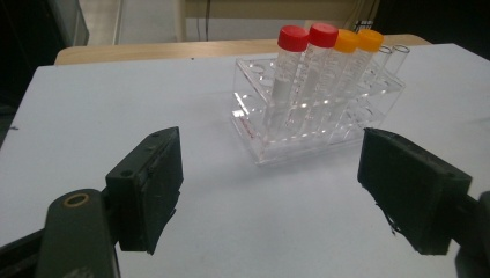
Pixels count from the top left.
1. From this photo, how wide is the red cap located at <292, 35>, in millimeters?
Around 20 mm
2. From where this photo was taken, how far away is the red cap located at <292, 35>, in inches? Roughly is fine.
Around 7 in
